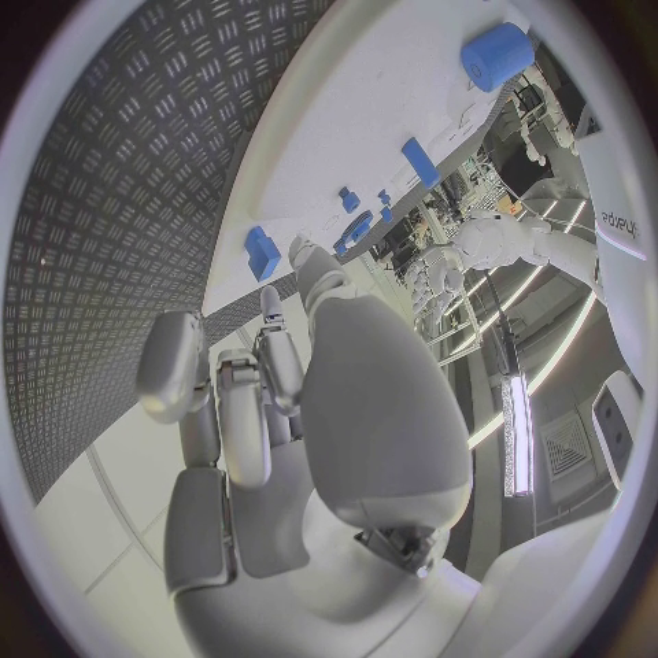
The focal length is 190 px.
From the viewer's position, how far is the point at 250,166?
73 mm

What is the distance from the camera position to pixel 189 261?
10.3 cm

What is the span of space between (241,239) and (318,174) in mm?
63

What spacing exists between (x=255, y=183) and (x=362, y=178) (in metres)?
0.105

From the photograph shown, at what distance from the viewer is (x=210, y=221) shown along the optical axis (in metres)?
0.091

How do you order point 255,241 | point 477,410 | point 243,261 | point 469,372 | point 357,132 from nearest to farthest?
point 357,132
point 255,241
point 243,261
point 477,410
point 469,372

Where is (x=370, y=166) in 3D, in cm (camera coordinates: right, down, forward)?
(3.9, -10.7, 12.8)

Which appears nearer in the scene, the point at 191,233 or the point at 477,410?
the point at 191,233

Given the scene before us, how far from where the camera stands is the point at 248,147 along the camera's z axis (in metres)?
0.068

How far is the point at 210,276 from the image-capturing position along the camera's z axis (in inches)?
5.05

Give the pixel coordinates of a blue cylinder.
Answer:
(496, 56)

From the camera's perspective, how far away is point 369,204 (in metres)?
0.259

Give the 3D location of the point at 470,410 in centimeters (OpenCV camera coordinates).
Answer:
(219.3, 96.6, 214.5)

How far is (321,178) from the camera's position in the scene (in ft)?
0.336

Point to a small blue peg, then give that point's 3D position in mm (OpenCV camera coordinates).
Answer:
[262, 252], at (-40, -41, 116)

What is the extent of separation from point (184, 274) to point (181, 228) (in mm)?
40

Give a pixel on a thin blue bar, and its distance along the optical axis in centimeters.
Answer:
[421, 163], 12.2 centimeters

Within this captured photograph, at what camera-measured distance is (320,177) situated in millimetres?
100

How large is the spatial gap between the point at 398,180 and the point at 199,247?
26.5 cm

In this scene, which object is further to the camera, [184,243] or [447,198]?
[447,198]
